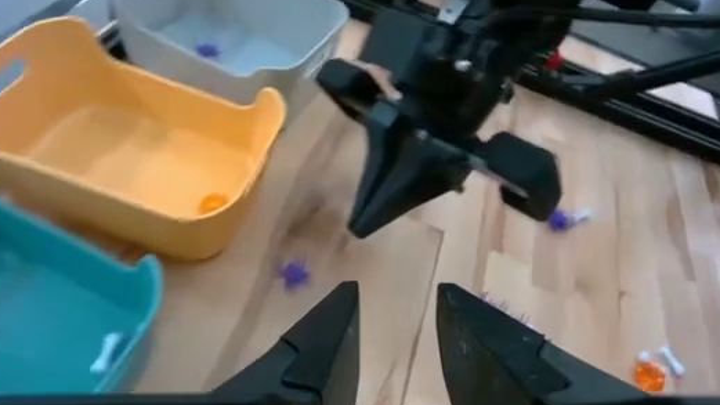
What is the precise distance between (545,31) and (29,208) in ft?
1.250

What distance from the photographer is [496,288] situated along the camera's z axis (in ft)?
1.275

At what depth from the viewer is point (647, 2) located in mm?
778

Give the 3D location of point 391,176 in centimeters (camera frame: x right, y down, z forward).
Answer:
(2.1, -1.7, 29.3)

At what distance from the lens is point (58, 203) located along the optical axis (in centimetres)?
30.4

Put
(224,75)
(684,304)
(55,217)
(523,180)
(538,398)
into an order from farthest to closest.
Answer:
1. (684,304)
2. (224,75)
3. (55,217)
4. (523,180)
5. (538,398)

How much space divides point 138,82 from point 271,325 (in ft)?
0.767

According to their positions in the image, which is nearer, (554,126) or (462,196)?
(462,196)

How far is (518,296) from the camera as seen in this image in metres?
0.388

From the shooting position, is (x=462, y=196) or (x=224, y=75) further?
(x=462, y=196)

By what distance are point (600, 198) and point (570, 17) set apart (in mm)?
294

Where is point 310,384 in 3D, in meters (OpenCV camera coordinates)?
(-0.007, 0.025, 0.059)

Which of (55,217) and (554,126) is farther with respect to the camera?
(554,126)

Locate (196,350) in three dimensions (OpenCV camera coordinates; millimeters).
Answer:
(-111, 101, 300)

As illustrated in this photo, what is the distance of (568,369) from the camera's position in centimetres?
6.4

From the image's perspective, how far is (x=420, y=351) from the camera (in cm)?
33.6

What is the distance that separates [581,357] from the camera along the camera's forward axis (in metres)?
0.365

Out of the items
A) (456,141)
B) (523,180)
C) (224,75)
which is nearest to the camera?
(523,180)

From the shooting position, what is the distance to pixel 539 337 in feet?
0.245

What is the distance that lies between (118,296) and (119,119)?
0.588 ft

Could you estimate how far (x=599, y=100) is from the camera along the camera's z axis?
0.574 m

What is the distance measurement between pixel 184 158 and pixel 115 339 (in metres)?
0.165

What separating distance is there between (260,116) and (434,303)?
0.685 feet
